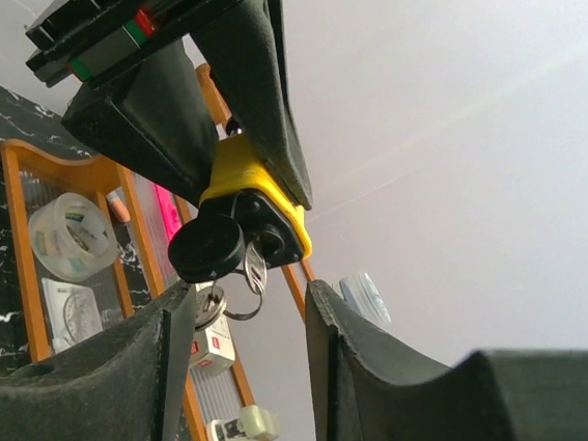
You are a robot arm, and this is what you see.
What's the camera's distance to the spot at (502, 331)?
Options: 24.1 in | 5.8 in | 11.8 in
-> 24.1 in
How far is the spot at (104, 116) away from the spot at (38, 346)?
Options: 4.4 in | 16.4 in | 8.5 in
-> 16.4 in
Need depth of the spot at (491, 318) from the camera.
Options: 39.0 in | 24.4 in
-> 24.4 in
